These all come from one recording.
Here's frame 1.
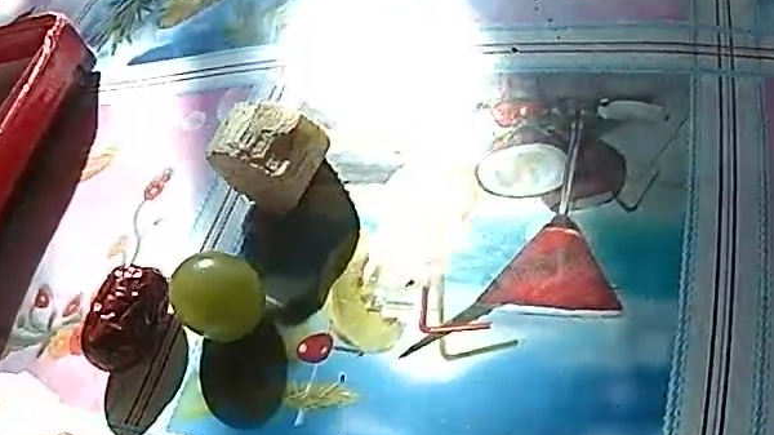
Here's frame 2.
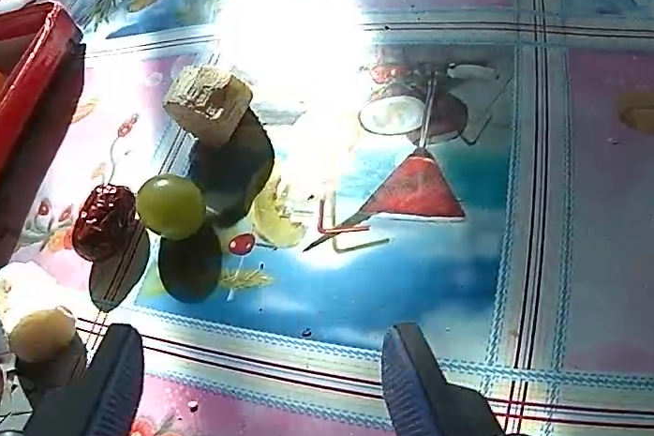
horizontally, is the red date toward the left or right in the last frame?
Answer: left
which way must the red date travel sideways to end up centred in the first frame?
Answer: right
